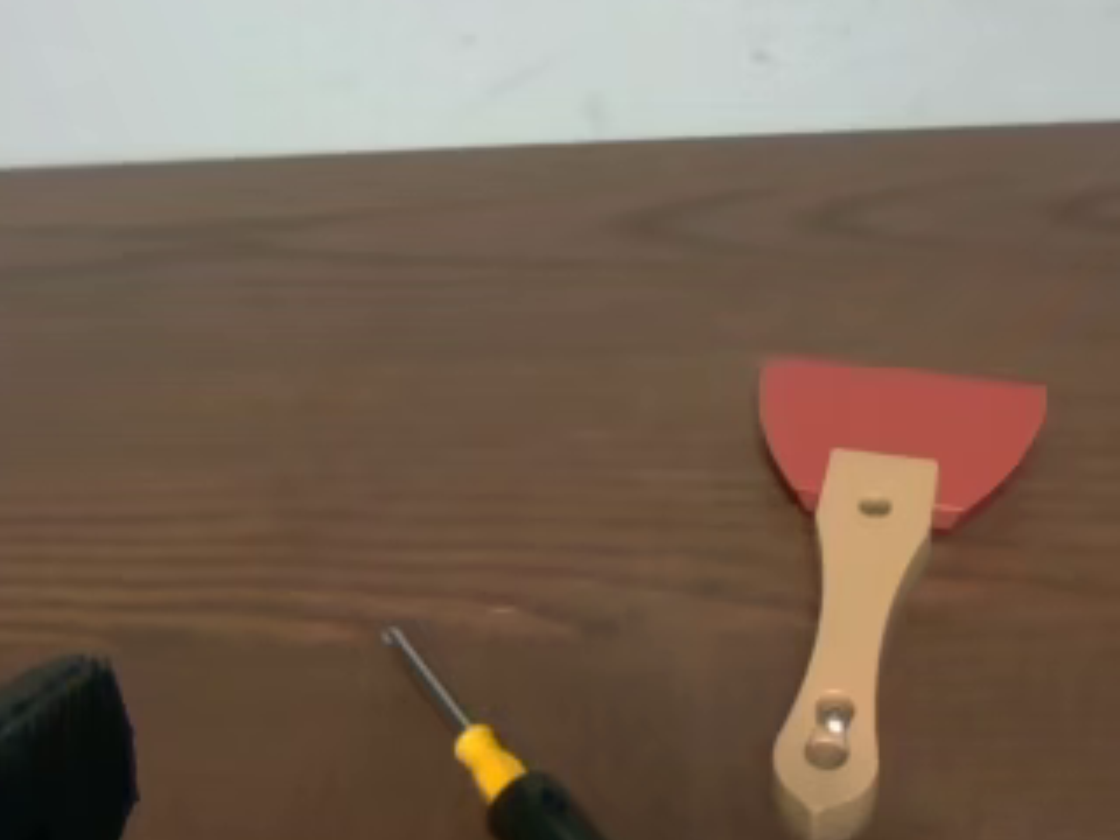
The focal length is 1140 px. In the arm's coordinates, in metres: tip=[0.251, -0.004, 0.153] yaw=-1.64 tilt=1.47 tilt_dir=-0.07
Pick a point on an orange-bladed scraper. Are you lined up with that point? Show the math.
Orange-bladed scraper: at (897, 442)
Where the gripper would land if it went straight down: below the picture
Gap right in the picture ≈ 0.059 m
Gap up in the picture ≈ 0.228 m
Picture right, in the arm's axes = (cos(yaw), sin(yaw)) = (cos(-1.64), sin(-1.64)) = (-0.069, -0.998)
Picture up, in the arm's axes = (-sin(yaw), cos(yaw)) = (0.998, -0.069)
Move = gap right · picture right + gap up · picture up = 0.059 · (-0.069, -0.998) + 0.228 · (0.998, -0.069) = (0.223, -0.075) m
New position = tip + move = (0.251, -0.004) + (0.223, -0.075) = (0.474, -0.079) m
Distance to move = √(0.223² + (-0.075)²) = 0.235 m
Lined up (within 0.02 m)? 0.235 ≥ 0.02, so no
